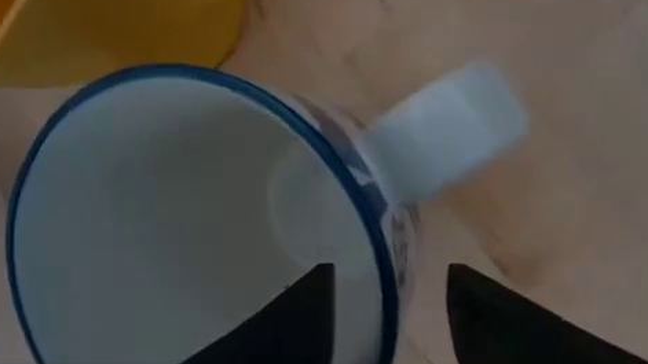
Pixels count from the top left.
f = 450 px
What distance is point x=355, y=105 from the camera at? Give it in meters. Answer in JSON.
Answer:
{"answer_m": 0.177}
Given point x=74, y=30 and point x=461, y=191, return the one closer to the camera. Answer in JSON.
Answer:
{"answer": "point x=74, y=30"}
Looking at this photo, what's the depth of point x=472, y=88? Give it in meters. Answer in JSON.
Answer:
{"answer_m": 0.077}
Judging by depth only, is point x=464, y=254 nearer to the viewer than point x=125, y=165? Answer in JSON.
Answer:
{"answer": false}
